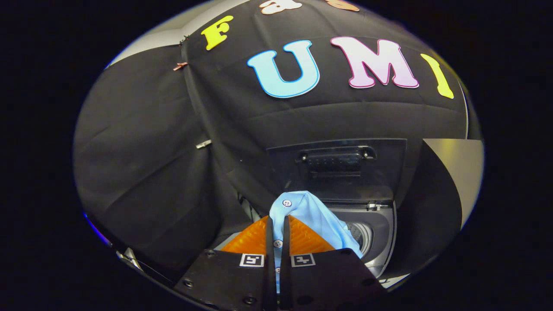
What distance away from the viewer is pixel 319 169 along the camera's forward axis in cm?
38.0

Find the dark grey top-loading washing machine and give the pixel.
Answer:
[380, 233]

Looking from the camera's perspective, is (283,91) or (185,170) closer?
(283,91)

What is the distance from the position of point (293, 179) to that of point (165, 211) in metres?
0.757

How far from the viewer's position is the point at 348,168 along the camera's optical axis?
13.52 inches

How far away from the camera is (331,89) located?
19.64 inches

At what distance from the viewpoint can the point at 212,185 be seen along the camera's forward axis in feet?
2.944

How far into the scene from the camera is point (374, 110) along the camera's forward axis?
470mm

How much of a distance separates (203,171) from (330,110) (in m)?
0.834

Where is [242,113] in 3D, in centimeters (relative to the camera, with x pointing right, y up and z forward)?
(-21.8, 31.0, 74.0)

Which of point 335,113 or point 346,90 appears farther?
point 335,113

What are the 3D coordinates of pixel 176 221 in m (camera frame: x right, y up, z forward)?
(-0.629, -0.415, 0.601)

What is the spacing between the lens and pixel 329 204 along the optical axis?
446 mm

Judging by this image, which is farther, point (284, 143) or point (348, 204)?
point (284, 143)

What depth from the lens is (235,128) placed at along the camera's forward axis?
820 millimetres

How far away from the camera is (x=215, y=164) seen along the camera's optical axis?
92.6 centimetres

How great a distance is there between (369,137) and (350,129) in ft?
0.326

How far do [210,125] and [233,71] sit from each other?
0.436 metres
